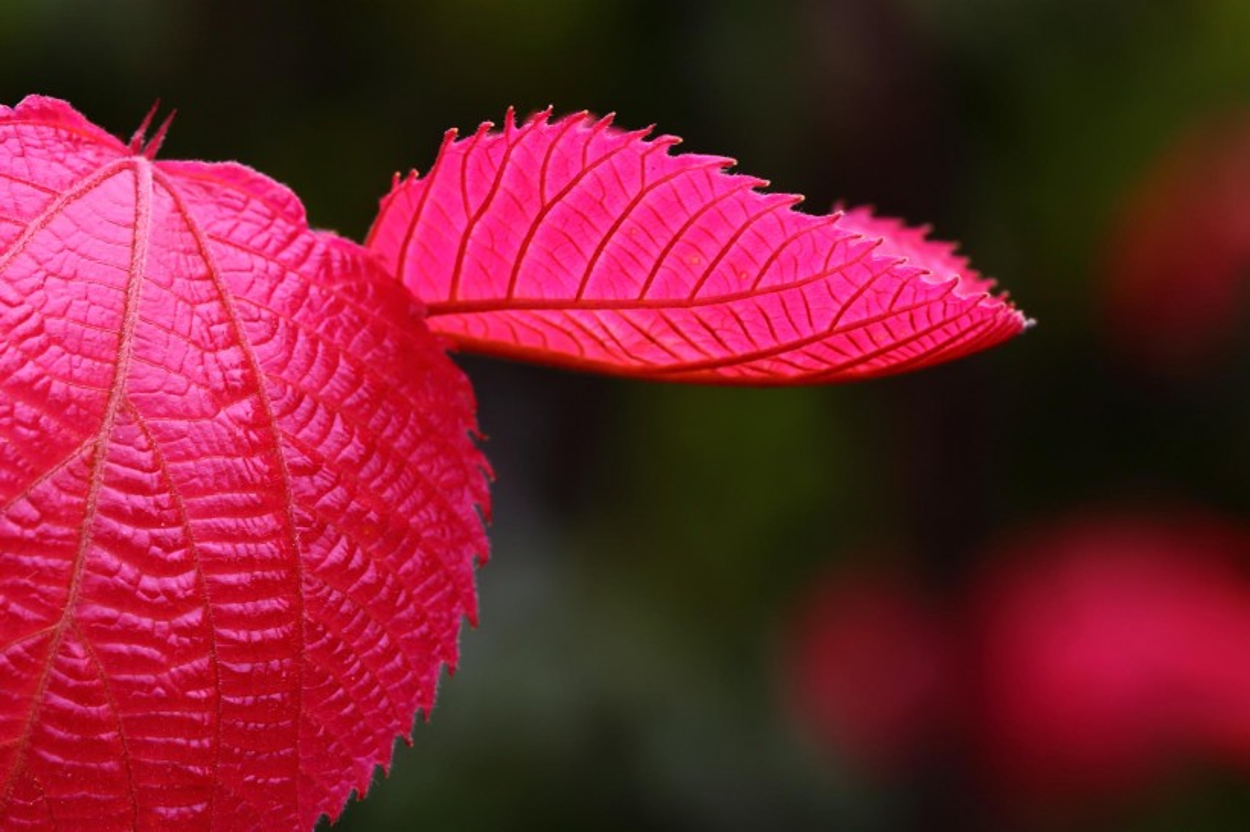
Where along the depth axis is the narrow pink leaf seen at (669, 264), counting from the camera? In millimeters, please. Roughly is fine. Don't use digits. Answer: two hundred thirty-nine millimetres
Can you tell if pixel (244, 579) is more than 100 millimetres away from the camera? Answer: yes
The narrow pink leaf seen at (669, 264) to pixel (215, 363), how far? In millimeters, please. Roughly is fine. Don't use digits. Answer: forty-nine millimetres
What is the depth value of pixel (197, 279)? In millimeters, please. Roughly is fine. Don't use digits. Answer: two hundred thirty-three millimetres
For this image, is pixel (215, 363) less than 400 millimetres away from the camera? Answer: yes
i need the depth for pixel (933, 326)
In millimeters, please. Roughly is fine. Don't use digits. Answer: two hundred thirty-seven millimetres
